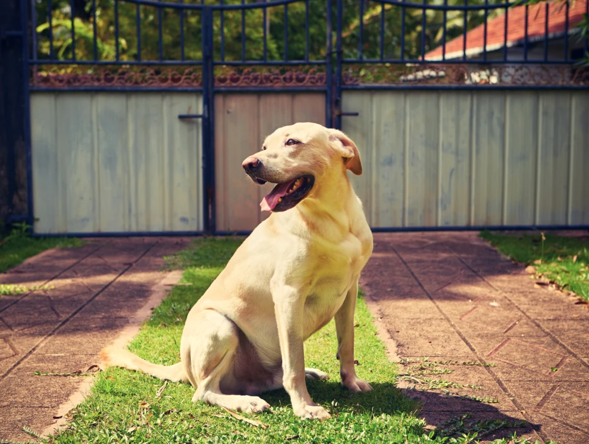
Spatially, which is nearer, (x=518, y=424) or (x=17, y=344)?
(x=518, y=424)

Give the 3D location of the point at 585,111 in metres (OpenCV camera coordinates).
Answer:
(3.76, -1.43, 8.43)

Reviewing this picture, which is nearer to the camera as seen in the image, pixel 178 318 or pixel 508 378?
pixel 508 378

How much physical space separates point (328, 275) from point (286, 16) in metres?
5.65

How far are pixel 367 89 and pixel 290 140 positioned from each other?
215 inches

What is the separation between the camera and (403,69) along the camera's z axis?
27.7 feet

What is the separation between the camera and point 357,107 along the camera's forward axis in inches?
330

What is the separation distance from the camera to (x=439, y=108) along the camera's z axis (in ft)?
27.5

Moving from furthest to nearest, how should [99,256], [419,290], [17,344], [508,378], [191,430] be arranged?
[99,256] → [419,290] → [17,344] → [508,378] → [191,430]

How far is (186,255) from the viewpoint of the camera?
729 cm

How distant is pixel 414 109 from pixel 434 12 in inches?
708

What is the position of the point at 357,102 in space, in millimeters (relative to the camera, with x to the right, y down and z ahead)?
(813, -1532, 8375)

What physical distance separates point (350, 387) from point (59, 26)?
54.1ft

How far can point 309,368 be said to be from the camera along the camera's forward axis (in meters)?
3.80

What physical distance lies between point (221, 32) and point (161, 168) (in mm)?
1880

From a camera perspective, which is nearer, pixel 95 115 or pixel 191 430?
pixel 191 430

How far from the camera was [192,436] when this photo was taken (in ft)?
9.85

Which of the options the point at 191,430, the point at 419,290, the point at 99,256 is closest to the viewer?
the point at 191,430

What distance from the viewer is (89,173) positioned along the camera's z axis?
8.41m

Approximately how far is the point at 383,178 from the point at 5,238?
4863mm

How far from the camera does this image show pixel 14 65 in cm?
837

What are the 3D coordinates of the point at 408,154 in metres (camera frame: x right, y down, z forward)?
(1.48, -0.87, 8.45)

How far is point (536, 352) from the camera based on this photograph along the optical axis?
421cm
